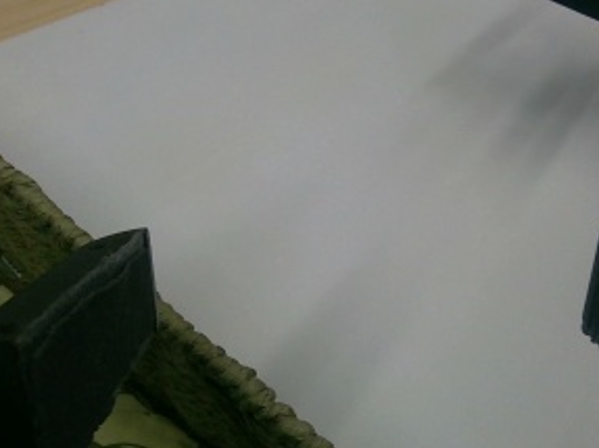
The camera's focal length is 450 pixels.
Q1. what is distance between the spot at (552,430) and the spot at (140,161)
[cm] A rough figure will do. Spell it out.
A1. twenty-nine centimetres

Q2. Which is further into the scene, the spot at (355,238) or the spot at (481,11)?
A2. the spot at (481,11)

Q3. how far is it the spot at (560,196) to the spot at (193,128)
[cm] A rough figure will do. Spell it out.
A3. twenty-seven centimetres

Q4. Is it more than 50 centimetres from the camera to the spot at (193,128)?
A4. nope

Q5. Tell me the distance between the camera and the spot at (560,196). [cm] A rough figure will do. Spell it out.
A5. thirty-two centimetres

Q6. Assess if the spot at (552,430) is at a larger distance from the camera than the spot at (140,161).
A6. nope

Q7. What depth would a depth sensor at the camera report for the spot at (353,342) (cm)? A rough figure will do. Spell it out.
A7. twenty-four centimetres

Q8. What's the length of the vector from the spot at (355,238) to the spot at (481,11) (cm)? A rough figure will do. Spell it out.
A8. thirty-five centimetres

